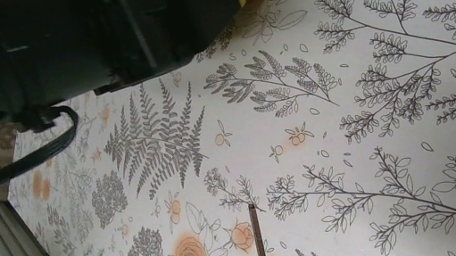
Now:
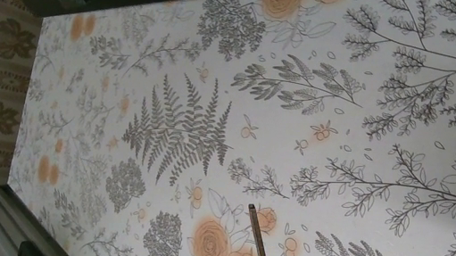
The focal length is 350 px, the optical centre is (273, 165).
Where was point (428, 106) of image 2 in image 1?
[413, 101]
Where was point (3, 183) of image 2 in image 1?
[4, 199]
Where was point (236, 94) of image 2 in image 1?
[208, 98]
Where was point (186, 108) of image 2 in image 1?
[162, 115]
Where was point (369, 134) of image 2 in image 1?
[348, 136]
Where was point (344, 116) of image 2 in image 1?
[319, 117]
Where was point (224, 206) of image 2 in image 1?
[202, 221]
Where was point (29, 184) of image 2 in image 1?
[26, 199]
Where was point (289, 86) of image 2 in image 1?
[261, 85]
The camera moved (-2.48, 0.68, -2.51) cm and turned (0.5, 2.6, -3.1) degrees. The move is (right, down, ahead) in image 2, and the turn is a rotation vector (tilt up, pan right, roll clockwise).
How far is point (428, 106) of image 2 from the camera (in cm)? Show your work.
Match in image 1: (413, 101)
Lens distortion: small
With the camera's turn undone = (413, 101) rotated by (-0.5, -2.6, 3.1) degrees = (398, 112)
Parallax in x = 398 − 428 = -30 px
Pixels from centre = 398 − 273 = 125 px
Depth = (focal length × move right − pixels from centre × move ahead) / parallax = (350 × (-2.48) − 125 × (-2.51)) / (-30) = (-868 − (-313.75)) / (-30) = -554.25 / (-30) = 18.5 cm
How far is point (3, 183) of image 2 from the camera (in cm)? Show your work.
Match in image 1: (4, 199)
Lens distortion: too large to triangulate
Depth ≈ 64.4 cm
